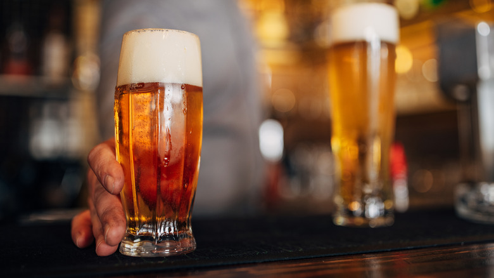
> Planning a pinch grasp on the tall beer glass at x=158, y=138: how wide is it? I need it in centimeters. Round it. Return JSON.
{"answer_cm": 6}
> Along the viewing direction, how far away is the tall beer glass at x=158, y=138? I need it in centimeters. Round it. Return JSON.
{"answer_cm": 46}
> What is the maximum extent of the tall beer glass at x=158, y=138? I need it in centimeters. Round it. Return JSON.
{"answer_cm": 16}
